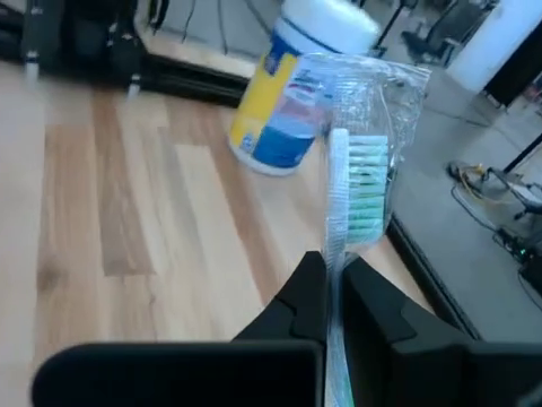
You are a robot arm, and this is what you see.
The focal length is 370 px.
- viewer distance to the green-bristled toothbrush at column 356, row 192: 0.10 m
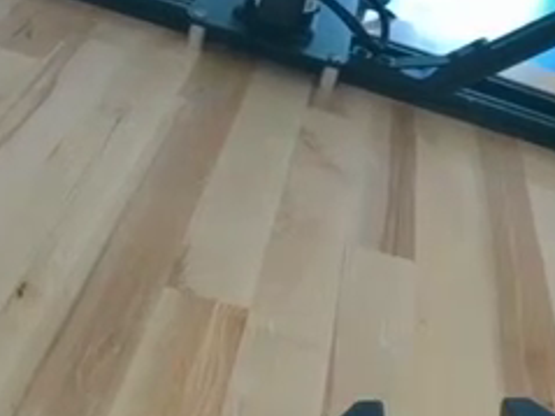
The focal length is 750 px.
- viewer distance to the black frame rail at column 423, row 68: 0.63 m
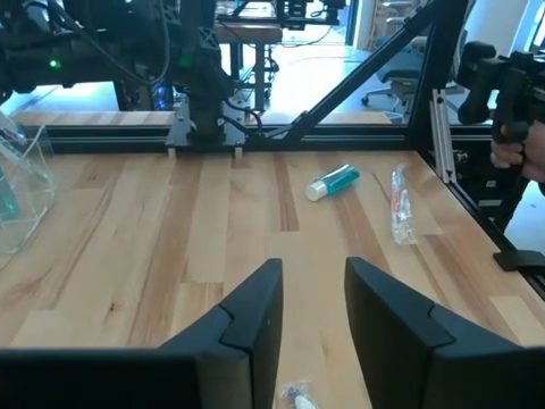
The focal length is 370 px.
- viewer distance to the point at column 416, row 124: 0.61 m
